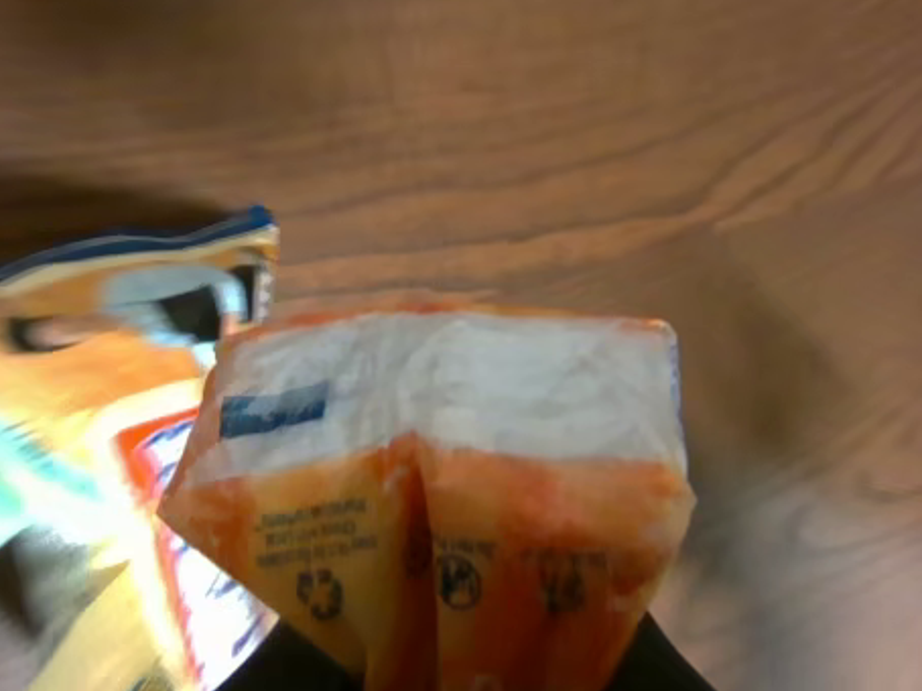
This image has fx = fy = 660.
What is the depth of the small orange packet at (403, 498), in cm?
7.0
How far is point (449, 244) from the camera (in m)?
0.282
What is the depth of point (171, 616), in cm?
16.7
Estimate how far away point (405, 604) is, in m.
0.066
